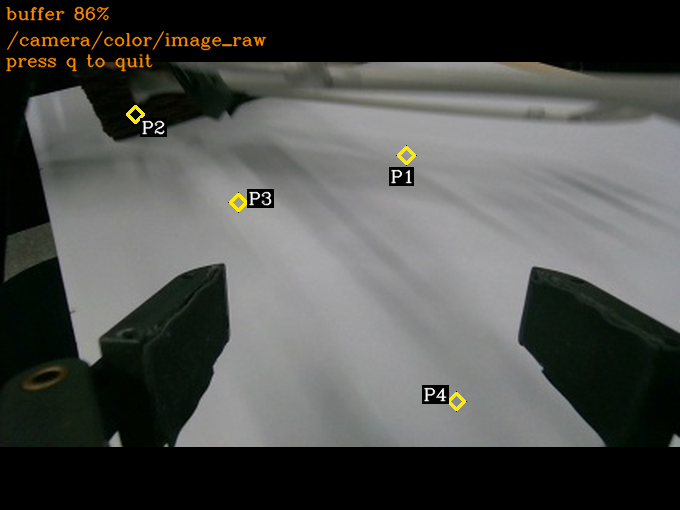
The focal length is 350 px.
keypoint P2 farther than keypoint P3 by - 68 mm
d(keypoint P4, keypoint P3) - 208 mm
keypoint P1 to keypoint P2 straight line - 270 mm
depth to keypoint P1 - 305 mm
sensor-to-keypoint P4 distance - 161 mm
